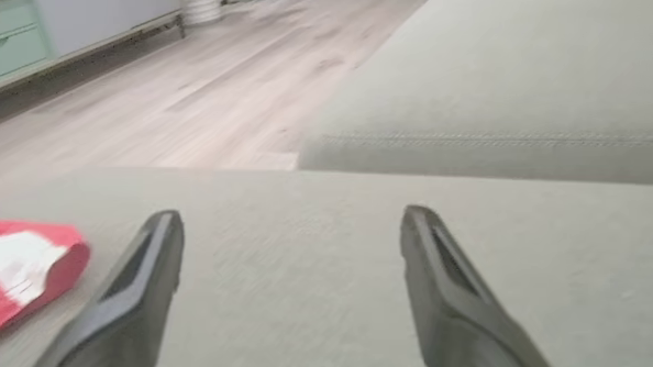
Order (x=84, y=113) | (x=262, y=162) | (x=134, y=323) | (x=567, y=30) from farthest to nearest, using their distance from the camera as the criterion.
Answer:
(x=84, y=113)
(x=262, y=162)
(x=567, y=30)
(x=134, y=323)

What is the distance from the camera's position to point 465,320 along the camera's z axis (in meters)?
0.08

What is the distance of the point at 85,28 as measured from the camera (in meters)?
2.48

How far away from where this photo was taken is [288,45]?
255.2 cm

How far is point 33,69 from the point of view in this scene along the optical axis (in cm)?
224.7

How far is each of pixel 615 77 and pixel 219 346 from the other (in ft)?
1.60

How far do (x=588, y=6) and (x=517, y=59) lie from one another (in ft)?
0.82

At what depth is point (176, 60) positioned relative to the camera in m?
2.64

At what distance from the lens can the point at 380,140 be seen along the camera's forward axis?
0.59 m

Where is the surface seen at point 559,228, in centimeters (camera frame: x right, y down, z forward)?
(13.0, 2.5, 31.5)

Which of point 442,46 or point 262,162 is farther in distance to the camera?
point 262,162

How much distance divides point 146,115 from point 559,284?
182.4 centimetres

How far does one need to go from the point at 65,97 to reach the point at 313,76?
1173 millimetres

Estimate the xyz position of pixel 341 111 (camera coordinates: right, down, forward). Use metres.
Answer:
(0.017, -0.085, 0.641)

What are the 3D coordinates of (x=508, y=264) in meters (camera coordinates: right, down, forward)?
(0.094, 0.042, 0.288)

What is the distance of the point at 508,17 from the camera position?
2.608ft

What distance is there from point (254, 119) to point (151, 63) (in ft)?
4.14

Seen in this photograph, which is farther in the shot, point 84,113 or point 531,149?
point 84,113

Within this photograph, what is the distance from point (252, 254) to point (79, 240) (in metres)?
0.11

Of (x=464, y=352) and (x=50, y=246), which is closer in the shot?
(x=464, y=352)

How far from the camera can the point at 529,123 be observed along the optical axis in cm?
54.0

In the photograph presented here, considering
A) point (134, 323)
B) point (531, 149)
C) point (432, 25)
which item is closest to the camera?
point (134, 323)

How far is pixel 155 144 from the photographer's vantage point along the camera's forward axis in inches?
64.15
